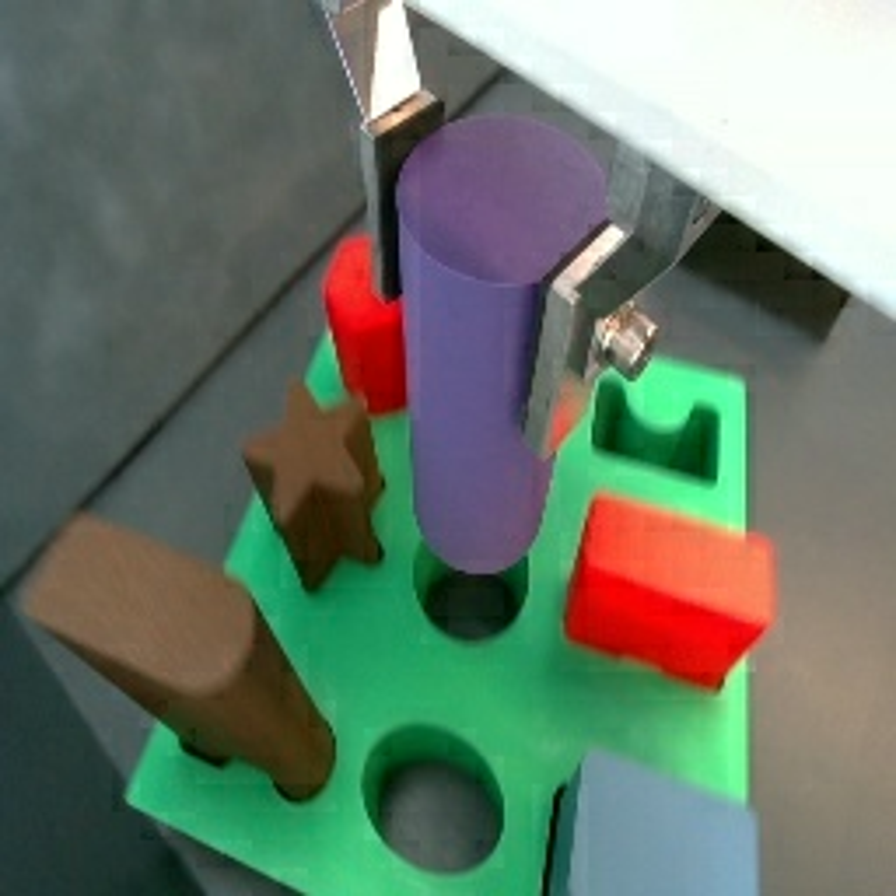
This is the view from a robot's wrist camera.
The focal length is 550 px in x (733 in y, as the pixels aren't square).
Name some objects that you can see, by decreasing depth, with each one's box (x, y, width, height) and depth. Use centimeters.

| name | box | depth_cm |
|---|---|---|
| red block | [322, 234, 84, 179] | 25.2 |
| green shape sorter board | [130, 357, 619, 539] | 22.2 |
| brown star block | [245, 385, 140, 207] | 21.6 |
| red block | [567, 494, 210, 196] | 18.6 |
| blue gray block | [546, 752, 214, 144] | 15.6 |
| brown star block | [24, 514, 312, 284] | 13.7 |

